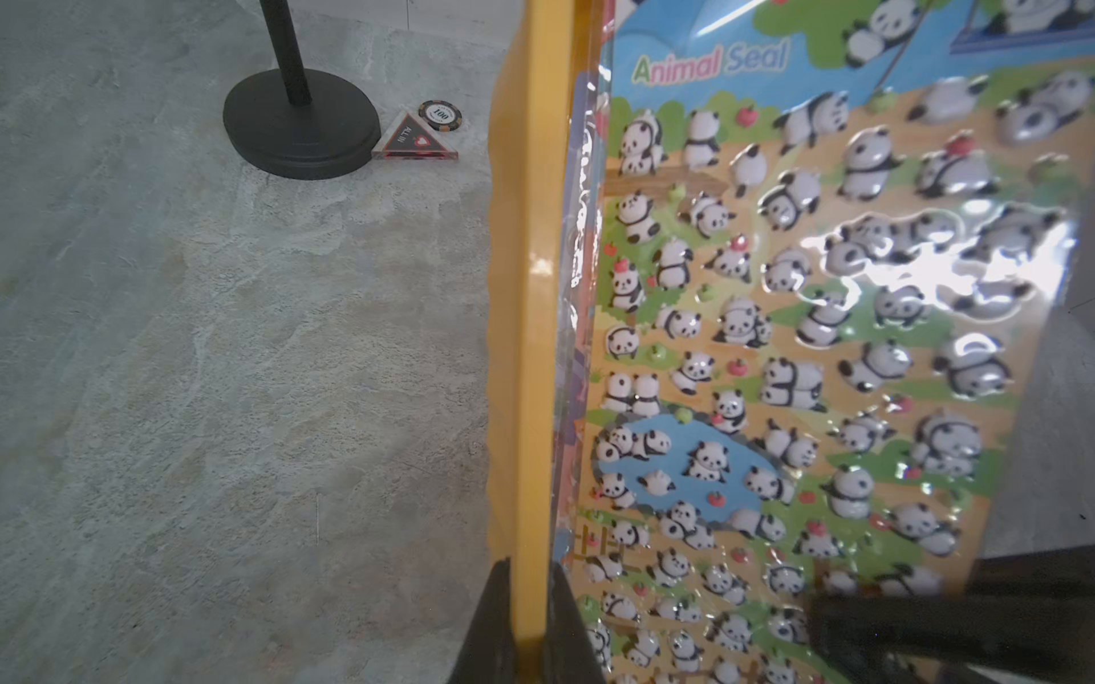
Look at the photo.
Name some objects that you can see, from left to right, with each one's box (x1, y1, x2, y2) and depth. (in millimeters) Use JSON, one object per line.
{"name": "black round stand", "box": [223, 0, 381, 180], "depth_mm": 285}
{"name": "black poker chip", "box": [418, 100, 462, 132], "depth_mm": 343}

